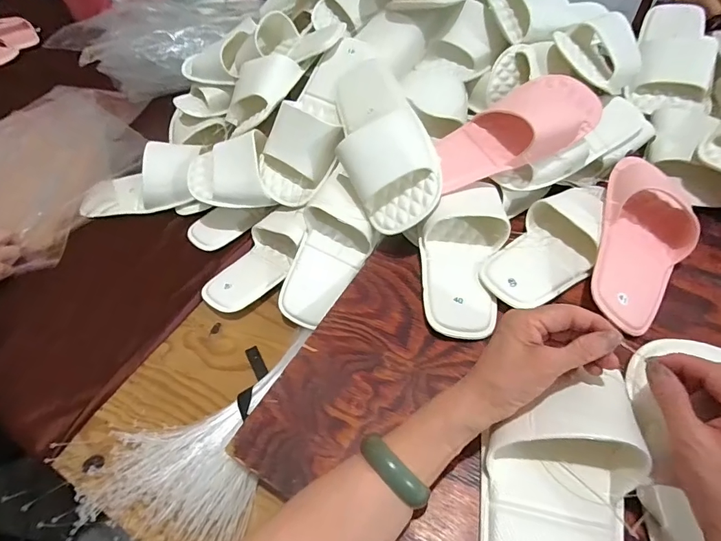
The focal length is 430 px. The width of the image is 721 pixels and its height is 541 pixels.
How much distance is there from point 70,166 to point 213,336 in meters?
0.53

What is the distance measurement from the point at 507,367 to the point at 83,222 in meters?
0.69

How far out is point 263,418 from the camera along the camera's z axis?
412 millimetres

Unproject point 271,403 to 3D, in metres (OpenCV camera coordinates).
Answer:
(-0.089, 0.132, 0.424)

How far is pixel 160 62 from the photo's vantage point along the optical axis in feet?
2.91

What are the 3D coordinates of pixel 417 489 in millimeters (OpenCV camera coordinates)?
(43, 166, 324)

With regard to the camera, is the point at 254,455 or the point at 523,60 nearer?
the point at 254,455

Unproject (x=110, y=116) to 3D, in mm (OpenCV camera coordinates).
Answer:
(-496, -307, 848)

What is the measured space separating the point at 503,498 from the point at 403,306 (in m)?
0.21

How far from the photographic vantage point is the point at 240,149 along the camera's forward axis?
58.4 cm

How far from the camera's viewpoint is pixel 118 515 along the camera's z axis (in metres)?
0.41

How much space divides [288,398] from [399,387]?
0.11 m

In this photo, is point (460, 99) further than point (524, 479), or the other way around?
point (460, 99)

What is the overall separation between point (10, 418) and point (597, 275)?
0.67 meters

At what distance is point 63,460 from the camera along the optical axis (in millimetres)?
452

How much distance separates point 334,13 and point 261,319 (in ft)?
1.64

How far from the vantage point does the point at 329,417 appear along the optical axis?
40.9cm

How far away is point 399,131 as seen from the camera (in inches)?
18.61

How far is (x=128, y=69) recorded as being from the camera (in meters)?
0.90

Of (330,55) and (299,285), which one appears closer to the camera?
(299,285)

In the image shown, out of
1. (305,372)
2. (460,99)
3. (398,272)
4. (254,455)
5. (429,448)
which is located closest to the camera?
(429,448)

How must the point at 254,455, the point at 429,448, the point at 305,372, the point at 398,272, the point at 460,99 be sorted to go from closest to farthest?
the point at 429,448 < the point at 254,455 < the point at 305,372 < the point at 398,272 < the point at 460,99

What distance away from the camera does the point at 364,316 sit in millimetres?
478
